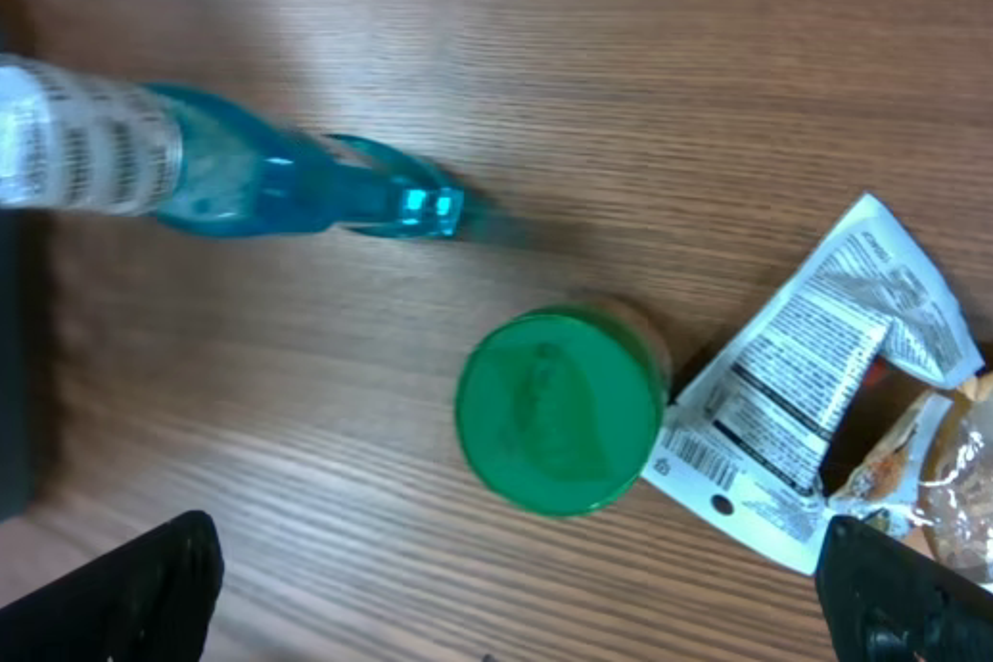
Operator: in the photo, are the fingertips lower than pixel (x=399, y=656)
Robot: no
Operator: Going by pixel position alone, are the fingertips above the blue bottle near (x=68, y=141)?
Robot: no
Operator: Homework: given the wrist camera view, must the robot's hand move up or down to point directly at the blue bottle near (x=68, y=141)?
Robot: up
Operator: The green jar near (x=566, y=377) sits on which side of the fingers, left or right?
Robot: right
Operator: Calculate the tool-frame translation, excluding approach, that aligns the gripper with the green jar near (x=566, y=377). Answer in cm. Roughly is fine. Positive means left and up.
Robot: -1, -3
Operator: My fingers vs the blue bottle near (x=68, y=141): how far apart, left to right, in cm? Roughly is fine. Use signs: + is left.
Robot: 9
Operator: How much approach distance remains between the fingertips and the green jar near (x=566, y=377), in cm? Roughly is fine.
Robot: 10
